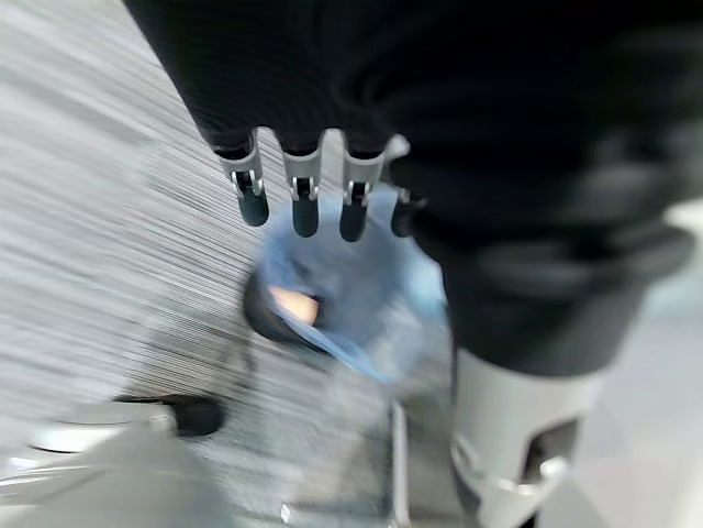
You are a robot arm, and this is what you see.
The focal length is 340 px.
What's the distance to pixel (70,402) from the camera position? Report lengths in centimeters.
48.7
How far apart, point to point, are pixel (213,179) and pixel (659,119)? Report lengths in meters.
0.655
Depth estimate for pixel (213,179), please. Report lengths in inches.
23.9
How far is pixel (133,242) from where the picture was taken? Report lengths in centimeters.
54.6
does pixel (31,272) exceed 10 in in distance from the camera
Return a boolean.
True
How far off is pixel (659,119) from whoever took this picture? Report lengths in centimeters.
4.7
